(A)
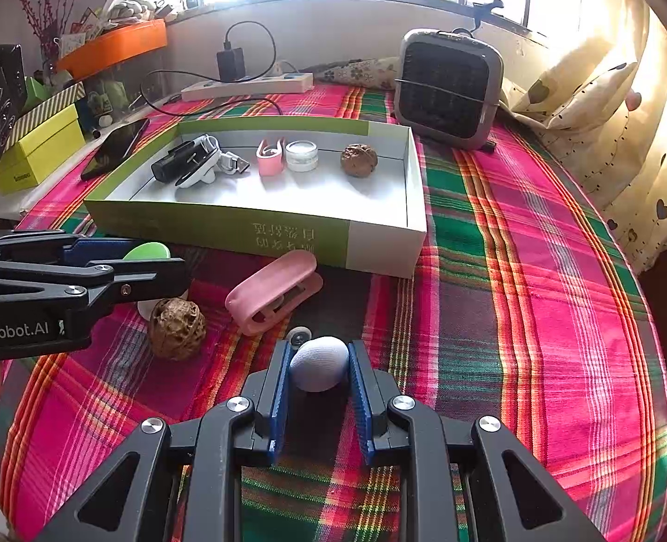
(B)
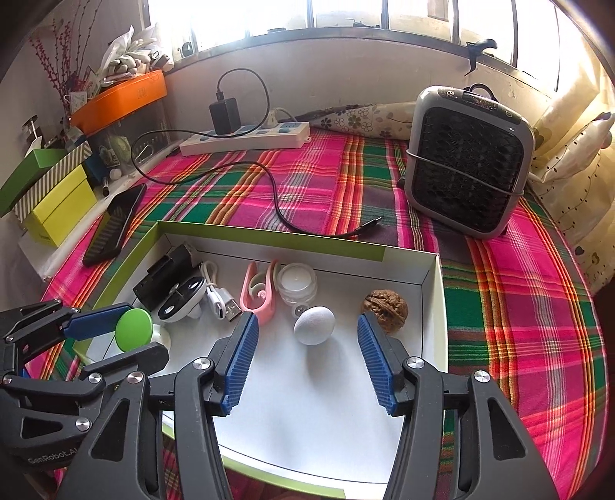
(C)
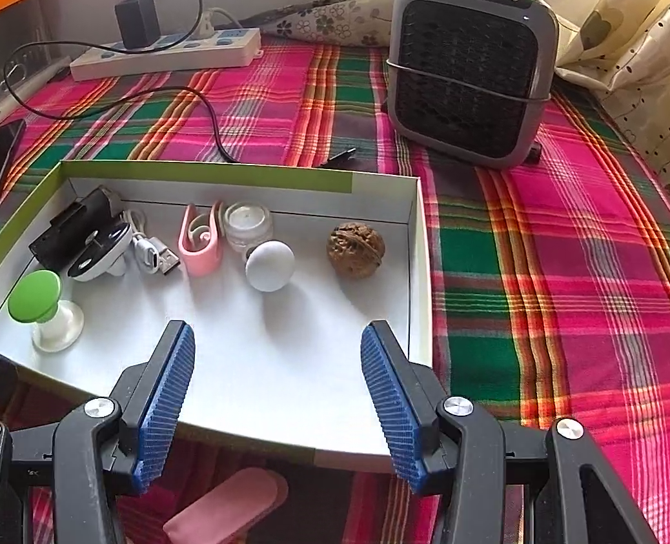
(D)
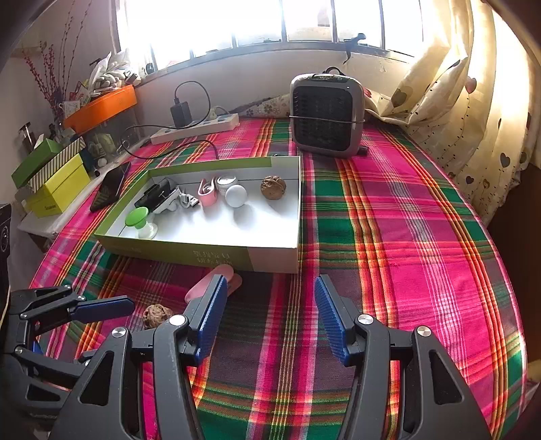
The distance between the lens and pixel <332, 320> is 84 mm.
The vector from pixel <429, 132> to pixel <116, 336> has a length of 799 mm.
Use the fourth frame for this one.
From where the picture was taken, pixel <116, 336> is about 58 mm away.
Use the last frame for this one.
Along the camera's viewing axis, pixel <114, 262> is 204 mm out.
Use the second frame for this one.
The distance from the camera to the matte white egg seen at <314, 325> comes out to 132 mm.
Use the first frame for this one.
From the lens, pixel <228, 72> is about 415 mm away.
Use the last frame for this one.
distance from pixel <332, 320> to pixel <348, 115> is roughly 273 mm
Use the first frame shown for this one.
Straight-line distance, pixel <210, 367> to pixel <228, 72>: 528 mm.
